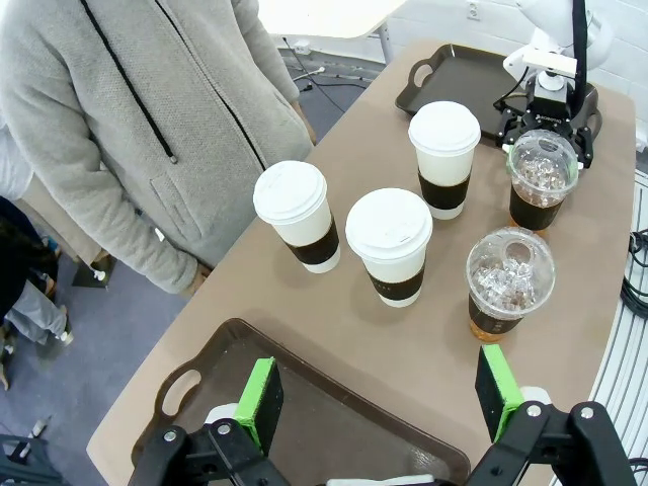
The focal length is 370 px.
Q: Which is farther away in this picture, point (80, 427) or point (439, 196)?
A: point (80, 427)
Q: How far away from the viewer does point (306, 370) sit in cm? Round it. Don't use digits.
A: forty-six centimetres
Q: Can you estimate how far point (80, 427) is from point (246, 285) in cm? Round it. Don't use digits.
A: one hundred seventy-three centimetres
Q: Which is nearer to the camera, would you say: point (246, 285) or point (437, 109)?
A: point (437, 109)
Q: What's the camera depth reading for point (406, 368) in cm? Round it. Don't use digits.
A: forty-five centimetres
